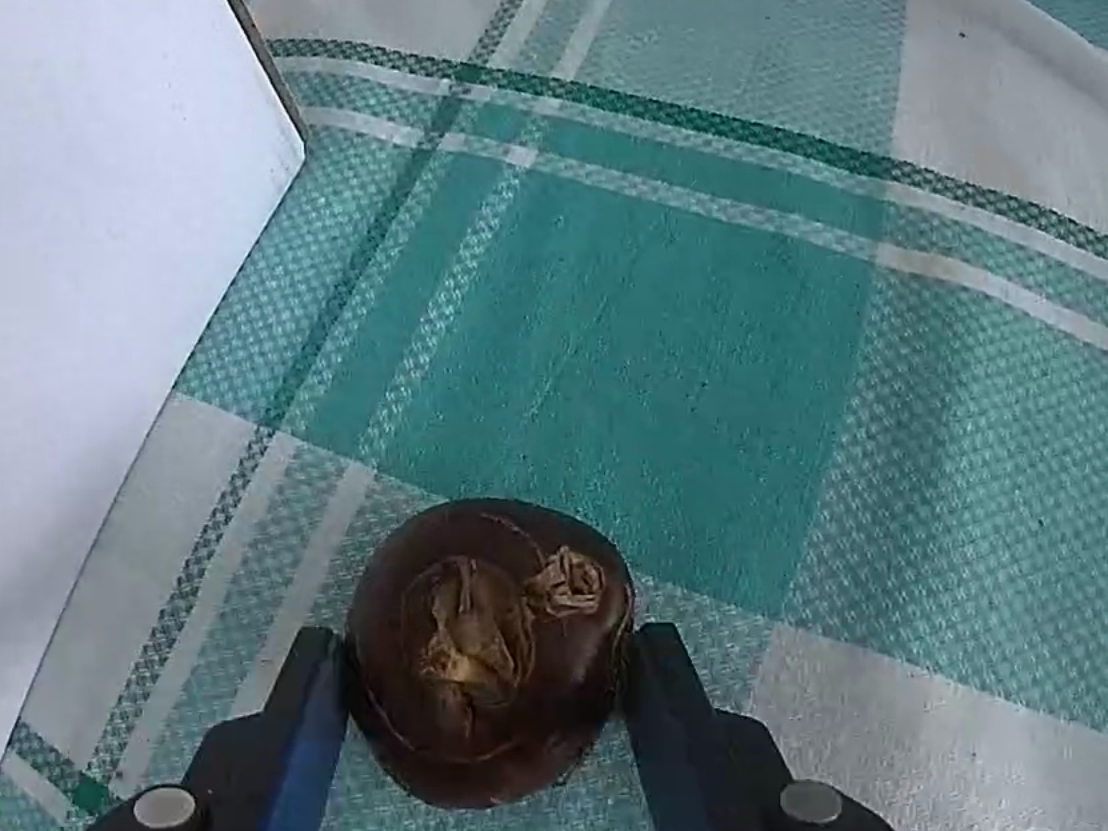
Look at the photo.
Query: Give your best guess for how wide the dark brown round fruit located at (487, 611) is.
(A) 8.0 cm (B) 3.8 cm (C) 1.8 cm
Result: (B) 3.8 cm
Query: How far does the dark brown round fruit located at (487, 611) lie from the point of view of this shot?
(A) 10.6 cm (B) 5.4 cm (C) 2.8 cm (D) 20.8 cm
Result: (A) 10.6 cm
